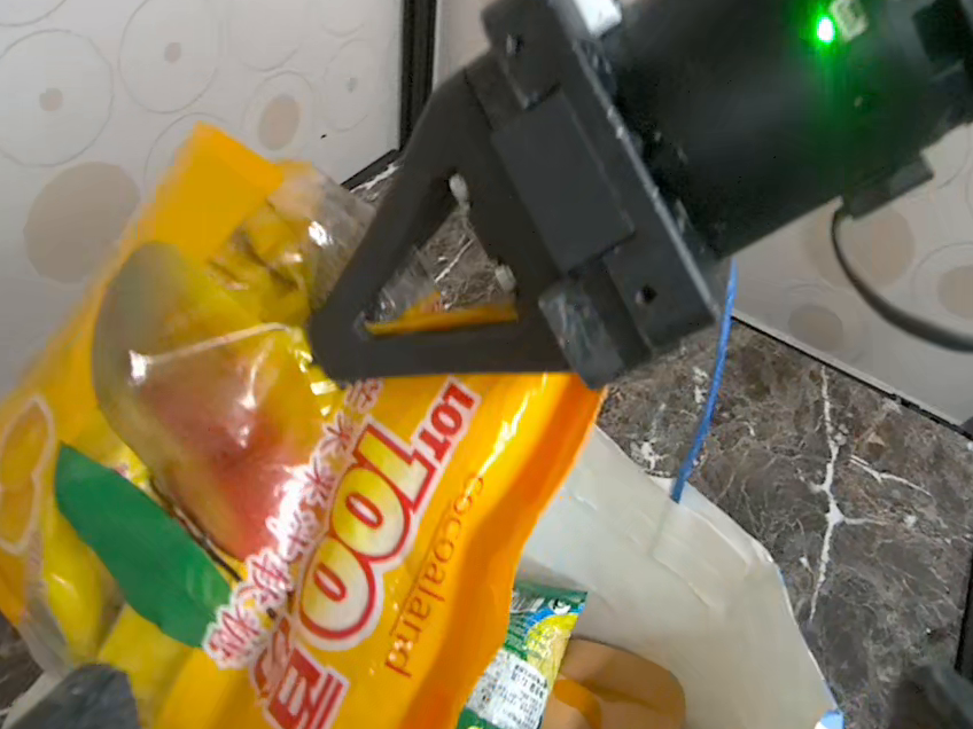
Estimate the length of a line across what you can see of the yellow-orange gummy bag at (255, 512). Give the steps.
Real size: about 14.2 cm
Edge pixels: (44, 353), (477, 680)
Apparent size = sqrt((477 - 44)^2 + (680 - 353)^2) = 543 px
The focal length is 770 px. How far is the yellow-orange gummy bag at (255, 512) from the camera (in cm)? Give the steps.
Distance from the camera = focal length * real size / apparent size = 770 * 14.2 / 543 = 20.1 cm
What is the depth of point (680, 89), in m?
0.15
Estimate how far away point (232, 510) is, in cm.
19.1
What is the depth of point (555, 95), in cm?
13.3
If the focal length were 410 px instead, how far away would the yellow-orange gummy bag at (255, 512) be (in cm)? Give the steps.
Distance from the camera = focal length * real size / apparent size = 410 * 14.2 / 543 = 10.7 cm
